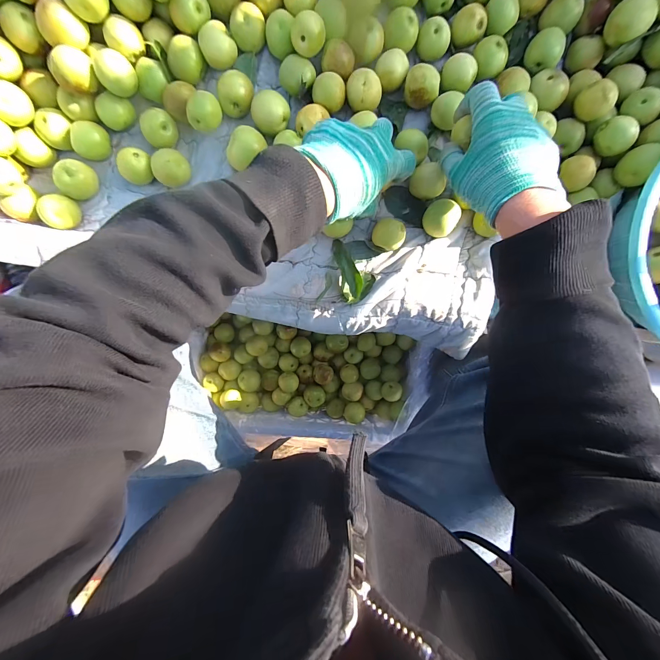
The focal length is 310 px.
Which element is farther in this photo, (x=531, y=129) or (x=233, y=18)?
(x=233, y=18)

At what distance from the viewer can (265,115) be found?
311 mm

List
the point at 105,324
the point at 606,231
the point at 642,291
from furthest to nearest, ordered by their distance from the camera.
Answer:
1. the point at 642,291
2. the point at 606,231
3. the point at 105,324

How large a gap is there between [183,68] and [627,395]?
0.48m

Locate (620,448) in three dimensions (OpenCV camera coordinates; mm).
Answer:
(190, 77, 201)

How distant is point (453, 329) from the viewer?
0.36 metres

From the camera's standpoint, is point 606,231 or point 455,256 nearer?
point 606,231

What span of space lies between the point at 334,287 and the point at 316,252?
0.149 feet

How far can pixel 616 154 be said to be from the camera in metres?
0.32

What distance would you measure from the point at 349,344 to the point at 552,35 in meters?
0.44

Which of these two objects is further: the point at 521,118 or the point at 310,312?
the point at 310,312

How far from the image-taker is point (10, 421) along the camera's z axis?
0.407 feet

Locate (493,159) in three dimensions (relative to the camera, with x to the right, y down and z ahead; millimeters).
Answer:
(131, -137, 246)

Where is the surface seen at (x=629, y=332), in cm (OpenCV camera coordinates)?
(20.8, 0.2, 21.3)

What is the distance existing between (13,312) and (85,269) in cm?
3.7

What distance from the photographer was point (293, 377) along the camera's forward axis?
536 millimetres

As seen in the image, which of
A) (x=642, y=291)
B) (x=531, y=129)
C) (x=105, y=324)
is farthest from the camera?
(x=642, y=291)

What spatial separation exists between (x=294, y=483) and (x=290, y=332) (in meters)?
0.35

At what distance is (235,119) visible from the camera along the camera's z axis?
32.9cm

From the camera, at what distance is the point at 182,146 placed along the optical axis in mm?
350

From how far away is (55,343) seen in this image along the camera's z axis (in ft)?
0.47

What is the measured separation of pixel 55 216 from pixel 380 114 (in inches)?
14.48

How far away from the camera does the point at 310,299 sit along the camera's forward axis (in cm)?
37.0
